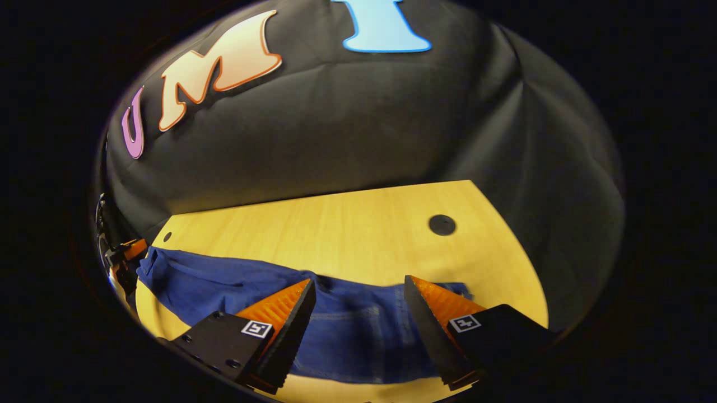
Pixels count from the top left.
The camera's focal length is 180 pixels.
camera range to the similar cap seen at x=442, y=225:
0.288 m
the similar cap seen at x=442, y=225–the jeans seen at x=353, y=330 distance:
0.235 m
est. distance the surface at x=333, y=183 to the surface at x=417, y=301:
0.329 m
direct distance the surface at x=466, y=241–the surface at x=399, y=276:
0.130 m
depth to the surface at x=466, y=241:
0.249 m
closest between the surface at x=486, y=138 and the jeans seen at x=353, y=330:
the jeans seen at x=353, y=330
